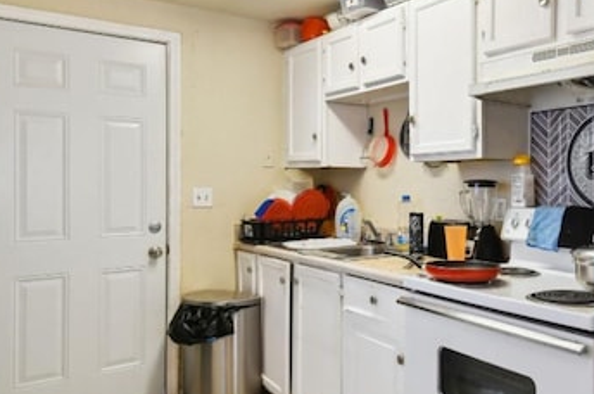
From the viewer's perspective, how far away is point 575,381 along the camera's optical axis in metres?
1.30

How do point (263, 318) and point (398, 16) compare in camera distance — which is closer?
point (398, 16)

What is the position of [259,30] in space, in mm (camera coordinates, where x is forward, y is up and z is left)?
(3570, 1076, 221)

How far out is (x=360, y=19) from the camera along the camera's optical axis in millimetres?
2806

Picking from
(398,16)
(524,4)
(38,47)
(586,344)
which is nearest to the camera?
(586,344)

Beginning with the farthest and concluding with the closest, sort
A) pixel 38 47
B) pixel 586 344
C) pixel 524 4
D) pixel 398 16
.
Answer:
pixel 38 47, pixel 398 16, pixel 524 4, pixel 586 344

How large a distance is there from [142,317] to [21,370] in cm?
59

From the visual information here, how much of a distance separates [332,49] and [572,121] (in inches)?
57.8

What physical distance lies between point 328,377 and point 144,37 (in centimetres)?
211

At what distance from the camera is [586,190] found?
199 cm

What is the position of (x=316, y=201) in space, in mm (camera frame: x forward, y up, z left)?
(3526, -25, -143)

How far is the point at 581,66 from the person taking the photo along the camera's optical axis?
159 cm

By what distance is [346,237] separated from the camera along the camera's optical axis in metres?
3.35

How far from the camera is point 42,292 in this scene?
10.0 ft

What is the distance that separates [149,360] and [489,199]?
2.11 m

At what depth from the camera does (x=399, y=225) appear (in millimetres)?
3043

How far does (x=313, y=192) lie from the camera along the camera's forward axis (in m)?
3.53

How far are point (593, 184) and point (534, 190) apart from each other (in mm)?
273

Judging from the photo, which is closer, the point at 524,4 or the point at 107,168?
the point at 524,4

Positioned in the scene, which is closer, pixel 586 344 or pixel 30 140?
pixel 586 344

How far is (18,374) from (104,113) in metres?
1.38

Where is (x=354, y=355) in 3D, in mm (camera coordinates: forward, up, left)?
(2350, -674, -258)

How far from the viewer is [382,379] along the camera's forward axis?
7.15ft
